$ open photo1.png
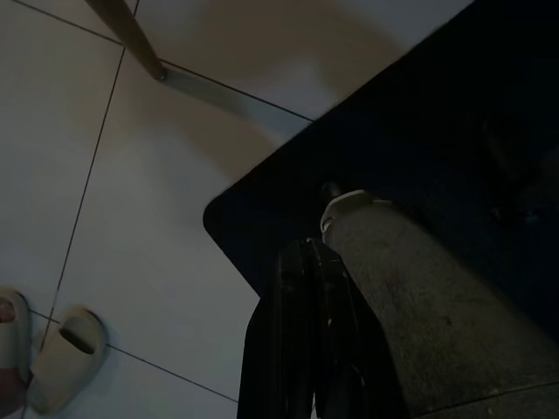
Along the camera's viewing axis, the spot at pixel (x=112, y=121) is 0.577 m out.
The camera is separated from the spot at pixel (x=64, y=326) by 0.623 m.
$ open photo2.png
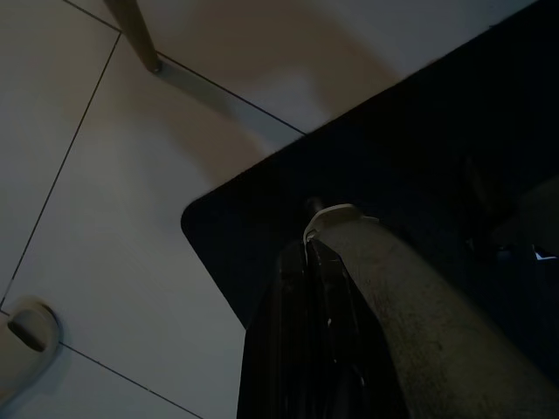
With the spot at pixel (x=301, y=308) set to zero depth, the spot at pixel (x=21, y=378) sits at 0.497 m.
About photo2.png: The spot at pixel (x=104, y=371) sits 0.614 m from the camera.
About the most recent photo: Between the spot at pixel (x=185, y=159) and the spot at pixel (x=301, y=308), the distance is 0.531 m.
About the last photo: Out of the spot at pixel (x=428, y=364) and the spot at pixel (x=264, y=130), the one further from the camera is the spot at pixel (x=264, y=130).
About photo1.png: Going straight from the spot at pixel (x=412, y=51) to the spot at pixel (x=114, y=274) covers 0.635 m.
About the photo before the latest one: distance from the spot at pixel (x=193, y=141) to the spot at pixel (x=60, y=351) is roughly 0.447 m
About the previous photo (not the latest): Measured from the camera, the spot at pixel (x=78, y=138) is 0.587 m away.
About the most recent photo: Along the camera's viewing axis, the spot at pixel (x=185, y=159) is 0.569 m out.
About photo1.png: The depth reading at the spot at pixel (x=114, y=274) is 0.629 m.
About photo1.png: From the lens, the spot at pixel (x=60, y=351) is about 0.618 m away.
